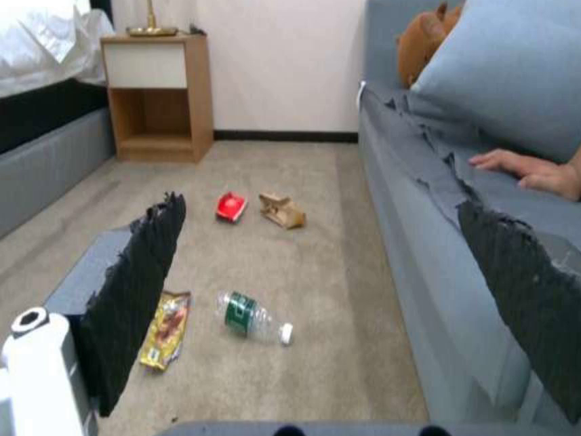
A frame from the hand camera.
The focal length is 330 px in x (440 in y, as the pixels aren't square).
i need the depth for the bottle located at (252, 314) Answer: 73.0 centimeters from the camera.
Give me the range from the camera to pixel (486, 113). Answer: Around 67.0 centimeters.
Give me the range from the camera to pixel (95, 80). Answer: Close to 149.2 centimeters.
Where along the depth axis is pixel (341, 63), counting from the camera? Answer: Roughly 171.6 centimeters from the viewpoint.
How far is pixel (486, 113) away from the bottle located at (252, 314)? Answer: The distance is about 58.8 centimeters.
